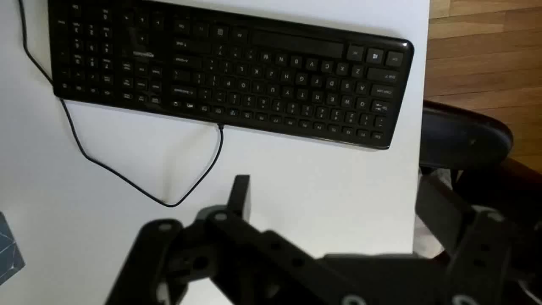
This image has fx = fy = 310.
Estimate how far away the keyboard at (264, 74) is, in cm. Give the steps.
Actual span ≈ 44.9 cm
Edges: (50, 41), (403, 96)
Span in the image = √((403 − 50)² + (96 − 41)²) = 357 px
Depth = focal length × actual span / span in the image = 310 × 44.9 / 357 = 39.0 cm
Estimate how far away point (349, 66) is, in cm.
38.0
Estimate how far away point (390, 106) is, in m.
0.388
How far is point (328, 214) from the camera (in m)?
0.474
